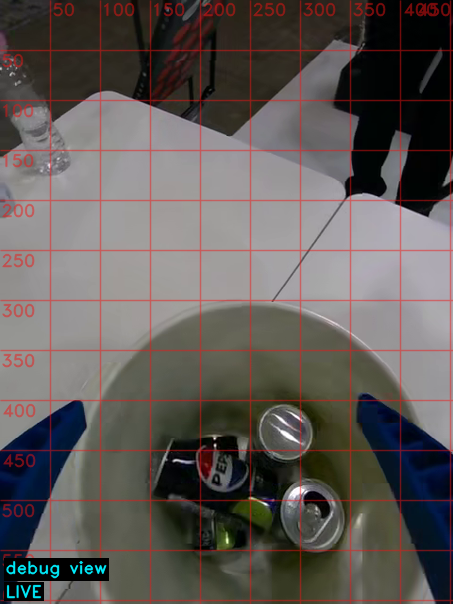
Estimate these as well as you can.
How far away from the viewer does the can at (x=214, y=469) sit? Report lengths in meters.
0.296 metres
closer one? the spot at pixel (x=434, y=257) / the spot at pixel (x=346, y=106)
The spot at pixel (x=434, y=257)
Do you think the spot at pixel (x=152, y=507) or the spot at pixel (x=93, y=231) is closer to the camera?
The spot at pixel (x=152, y=507)
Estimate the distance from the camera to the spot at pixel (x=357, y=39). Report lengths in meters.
2.491 metres
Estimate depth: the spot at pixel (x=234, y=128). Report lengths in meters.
2.016 metres
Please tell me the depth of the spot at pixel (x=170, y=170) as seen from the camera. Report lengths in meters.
0.675 metres
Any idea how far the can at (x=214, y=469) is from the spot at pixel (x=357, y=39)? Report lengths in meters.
3.061 metres
